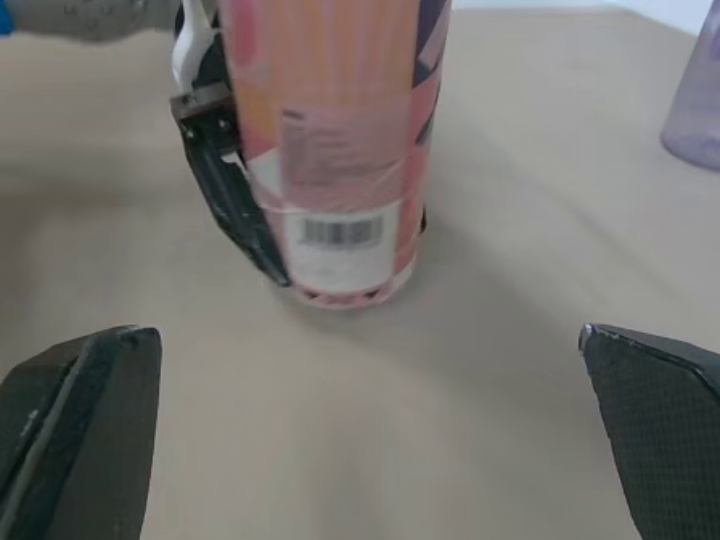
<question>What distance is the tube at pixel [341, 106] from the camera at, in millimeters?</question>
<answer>178 millimeters</answer>
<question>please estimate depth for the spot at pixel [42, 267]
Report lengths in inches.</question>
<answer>10.2 inches</answer>
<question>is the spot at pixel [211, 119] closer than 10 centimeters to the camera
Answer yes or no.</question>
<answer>No</answer>
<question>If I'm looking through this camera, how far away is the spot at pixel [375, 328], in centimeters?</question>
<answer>24.7 centimeters</answer>
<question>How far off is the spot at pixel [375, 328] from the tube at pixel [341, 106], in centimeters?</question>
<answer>9.8 centimeters</answer>
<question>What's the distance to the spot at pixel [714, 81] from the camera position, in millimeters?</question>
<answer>391 millimeters</answer>
